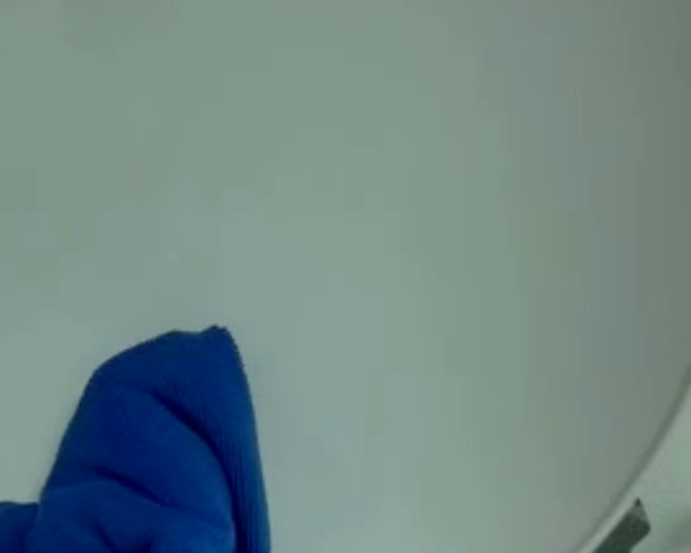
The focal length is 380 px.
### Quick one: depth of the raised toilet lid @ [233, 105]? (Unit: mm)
Approximately 116 millimeters.

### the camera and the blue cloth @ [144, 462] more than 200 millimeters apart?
No.

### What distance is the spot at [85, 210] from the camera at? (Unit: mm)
Approximately 101 millimeters.

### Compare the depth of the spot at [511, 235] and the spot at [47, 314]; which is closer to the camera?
The spot at [47, 314].

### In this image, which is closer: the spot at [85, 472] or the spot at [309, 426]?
The spot at [85, 472].

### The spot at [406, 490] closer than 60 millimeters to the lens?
No.

